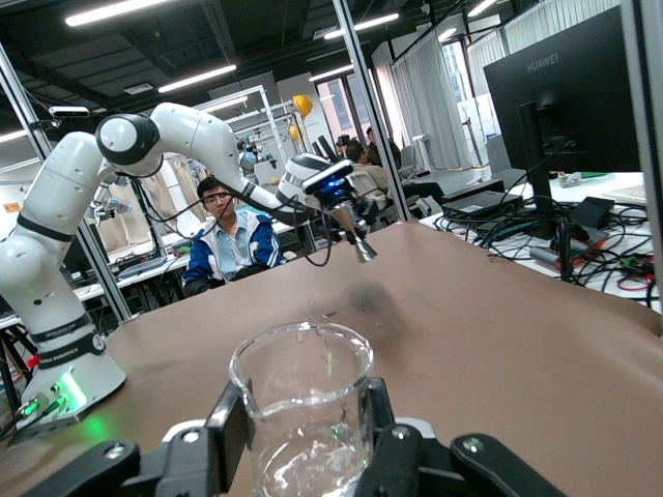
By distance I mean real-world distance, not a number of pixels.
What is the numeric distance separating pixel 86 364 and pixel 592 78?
121.9 centimetres

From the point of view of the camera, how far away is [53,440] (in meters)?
0.786

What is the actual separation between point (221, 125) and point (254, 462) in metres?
0.811

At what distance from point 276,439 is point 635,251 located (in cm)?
88.3

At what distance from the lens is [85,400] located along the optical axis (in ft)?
2.775

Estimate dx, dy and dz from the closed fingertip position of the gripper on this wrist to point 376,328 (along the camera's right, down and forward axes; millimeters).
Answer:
(96, 98, 641)

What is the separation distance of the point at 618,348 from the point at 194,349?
2.923 feet

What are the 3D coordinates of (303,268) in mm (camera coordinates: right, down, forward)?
(-109, 65, 1419)

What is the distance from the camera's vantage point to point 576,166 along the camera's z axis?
940mm

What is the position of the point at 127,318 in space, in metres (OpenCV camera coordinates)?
(-0.788, 0.261, 1.524)

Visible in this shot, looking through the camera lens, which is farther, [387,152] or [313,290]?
[387,152]

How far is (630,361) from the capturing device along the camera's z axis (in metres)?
0.497

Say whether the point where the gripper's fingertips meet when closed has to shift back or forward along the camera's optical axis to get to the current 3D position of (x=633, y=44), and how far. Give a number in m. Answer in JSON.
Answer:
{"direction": "forward", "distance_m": 0.233}

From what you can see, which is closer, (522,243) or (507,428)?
(507,428)

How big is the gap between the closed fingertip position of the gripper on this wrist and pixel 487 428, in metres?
0.393

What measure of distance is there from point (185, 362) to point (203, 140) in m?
0.515

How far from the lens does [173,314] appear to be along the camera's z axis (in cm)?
140.2

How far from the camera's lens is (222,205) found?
7.135 ft

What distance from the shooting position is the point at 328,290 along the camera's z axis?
111.5 cm

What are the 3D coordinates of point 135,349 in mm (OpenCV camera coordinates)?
(-580, 290, 1162)

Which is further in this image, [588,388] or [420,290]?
[420,290]

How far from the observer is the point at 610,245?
831 mm

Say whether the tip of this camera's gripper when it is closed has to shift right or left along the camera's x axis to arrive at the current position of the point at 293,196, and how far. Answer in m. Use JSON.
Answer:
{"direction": "left", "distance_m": 0.074}

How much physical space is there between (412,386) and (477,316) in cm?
20.9

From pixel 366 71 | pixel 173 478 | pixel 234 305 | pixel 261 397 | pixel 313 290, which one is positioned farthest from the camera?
pixel 366 71

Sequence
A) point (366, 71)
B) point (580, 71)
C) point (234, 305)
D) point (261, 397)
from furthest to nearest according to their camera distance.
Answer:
point (366, 71) > point (234, 305) > point (580, 71) > point (261, 397)

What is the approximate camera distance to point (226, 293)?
1.429 metres
